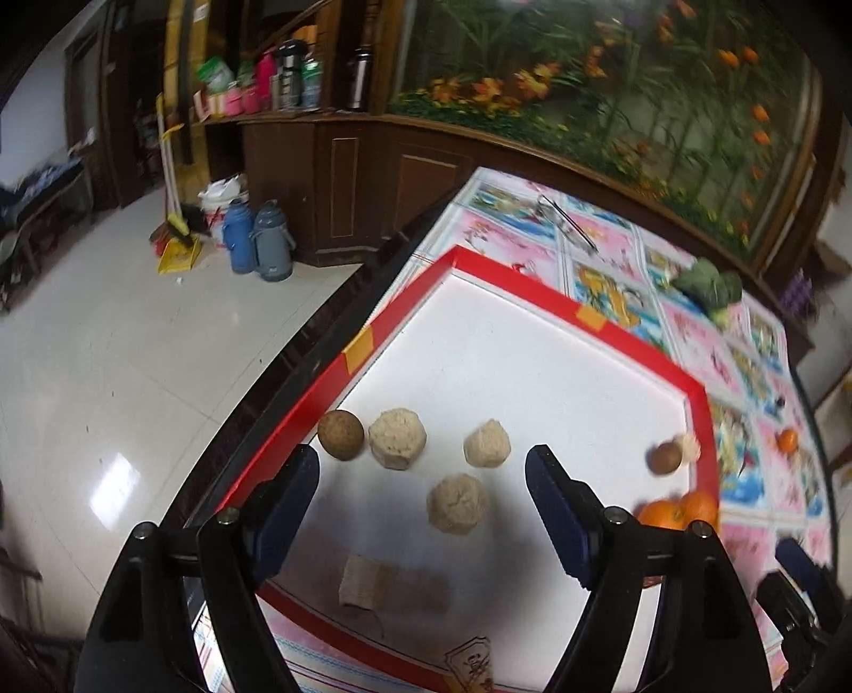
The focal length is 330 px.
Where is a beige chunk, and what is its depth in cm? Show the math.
Pixel: (486, 446)
Endpoints: (467, 462), (506, 433)
Span in pixels = √((506 − 467)² + (462 − 433)²) = 49 px
Physical span ≈ 2.4 cm
Depth = focal length × physical span ÷ span in pixels = 330 × 2.4 ÷ 49 = 16.2 cm
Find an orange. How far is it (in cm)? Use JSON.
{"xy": [664, 513], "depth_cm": 12.8}
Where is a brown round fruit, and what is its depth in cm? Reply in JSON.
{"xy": [338, 432], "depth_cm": 13.7}
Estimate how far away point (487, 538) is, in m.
0.134
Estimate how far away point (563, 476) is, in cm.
9.1
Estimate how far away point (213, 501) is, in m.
0.135
